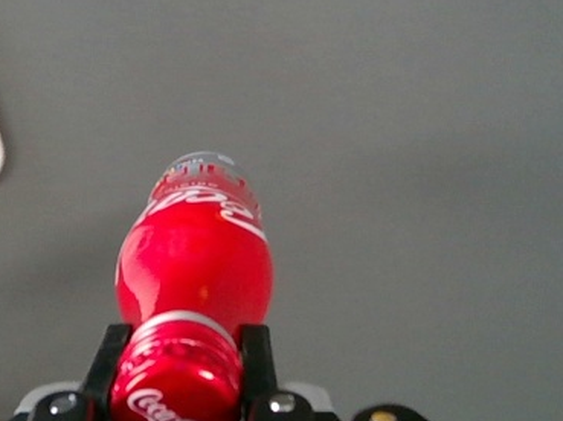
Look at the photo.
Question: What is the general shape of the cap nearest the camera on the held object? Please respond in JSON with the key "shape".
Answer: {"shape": "cylindrical"}

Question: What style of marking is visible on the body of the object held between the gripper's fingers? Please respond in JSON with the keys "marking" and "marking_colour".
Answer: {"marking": "flowing script lettering", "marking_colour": "white"}

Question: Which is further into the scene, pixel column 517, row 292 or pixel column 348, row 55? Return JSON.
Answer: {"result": "pixel column 517, row 292"}

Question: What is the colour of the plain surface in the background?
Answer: It is grey.

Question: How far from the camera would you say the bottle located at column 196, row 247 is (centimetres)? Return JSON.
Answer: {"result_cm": 16.8}

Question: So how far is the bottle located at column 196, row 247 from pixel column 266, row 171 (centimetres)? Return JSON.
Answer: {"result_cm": 37.0}

